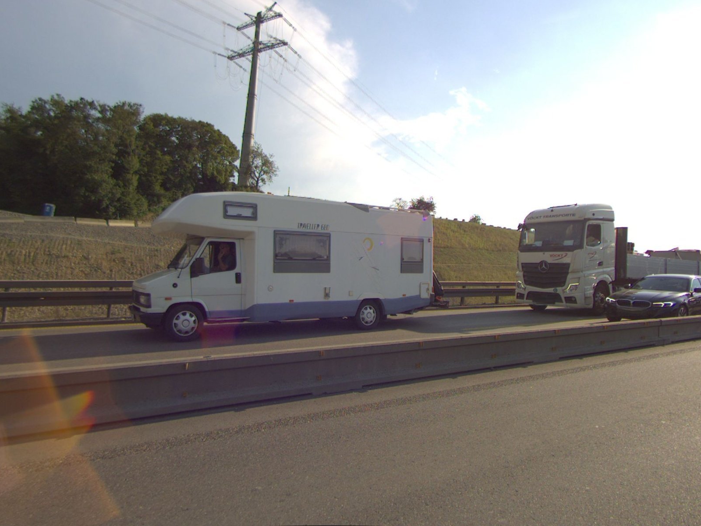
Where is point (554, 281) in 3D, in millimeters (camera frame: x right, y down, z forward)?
(6899, 599, 14931)

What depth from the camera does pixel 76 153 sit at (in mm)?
70092

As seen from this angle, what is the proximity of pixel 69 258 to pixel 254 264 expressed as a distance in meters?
57.6

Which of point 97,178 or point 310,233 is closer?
point 310,233

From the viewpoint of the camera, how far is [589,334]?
8072 mm

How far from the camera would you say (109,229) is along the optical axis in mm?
63381

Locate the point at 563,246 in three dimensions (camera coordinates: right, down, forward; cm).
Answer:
(699, -51, 1455)

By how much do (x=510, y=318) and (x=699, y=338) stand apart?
4.04m

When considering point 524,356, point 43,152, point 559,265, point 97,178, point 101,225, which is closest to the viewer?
point 524,356

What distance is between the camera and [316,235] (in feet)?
30.0

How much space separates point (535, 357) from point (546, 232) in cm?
1156

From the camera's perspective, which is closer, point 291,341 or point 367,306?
point 291,341

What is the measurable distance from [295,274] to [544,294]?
982 cm

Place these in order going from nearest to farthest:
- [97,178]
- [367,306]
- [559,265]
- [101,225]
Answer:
1. [367,306]
2. [559,265]
3. [101,225]
4. [97,178]

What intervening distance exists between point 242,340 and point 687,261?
20258 mm

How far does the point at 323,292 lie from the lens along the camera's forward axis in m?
9.23

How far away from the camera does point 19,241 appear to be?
174ft

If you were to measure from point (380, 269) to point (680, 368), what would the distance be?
5616mm

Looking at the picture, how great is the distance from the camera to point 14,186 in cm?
7256

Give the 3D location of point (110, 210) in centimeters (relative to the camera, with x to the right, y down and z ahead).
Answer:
(-4237, -884, 7423)

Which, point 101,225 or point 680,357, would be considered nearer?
point 680,357

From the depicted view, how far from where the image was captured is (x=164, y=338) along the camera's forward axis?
7.71 metres

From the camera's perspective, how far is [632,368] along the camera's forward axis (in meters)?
6.67
